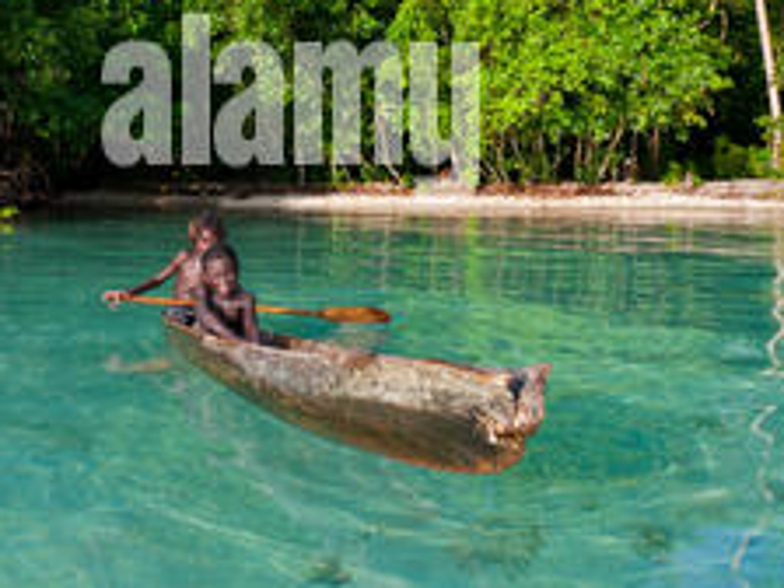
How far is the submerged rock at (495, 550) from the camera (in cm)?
438.3
